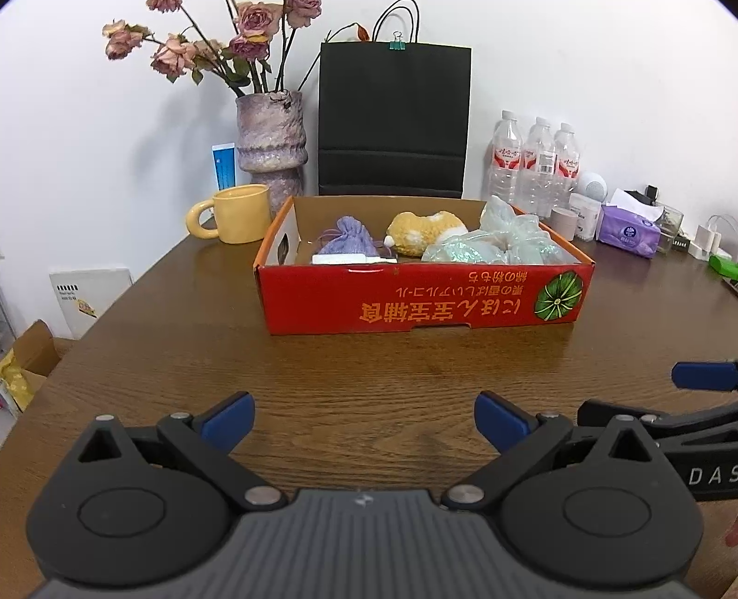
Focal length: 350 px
Camera distance of the spot at <207, 294>?
A) 0.201 m
B) 0.377 m
C) 1.330 m
D) 0.708 m
B
Quick one: depth of the spot at <237, 162>?
A) 0.909 m
B) 0.608 m
C) 1.358 m
B
Would the spot at <323, 421> be farther from the viewpoint than the spot at <578, 218>?
A) No
B) Yes
A
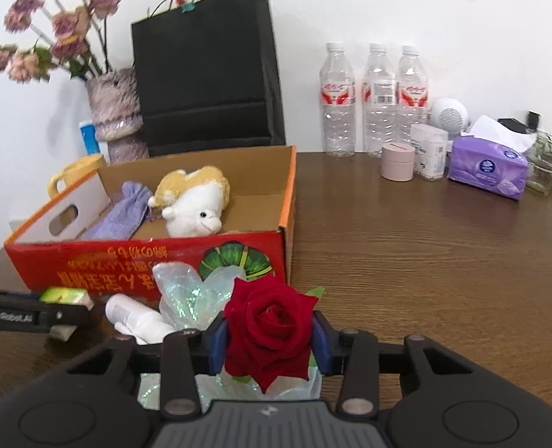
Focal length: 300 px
Camera distance of the spot at <133, 46>?
A) 0.451 m
B) 0.104 m
C) 0.169 m
D) 0.276 m
A
Quick one: depth of the spot at <401, 303>?
A) 0.052 m
B) 0.228 m
C) 0.478 m
D) 0.109 m
B
Would the spot at <332, 23> be farther from the viewpoint than the spot at <456, 278>?
A) Yes
B) No
A
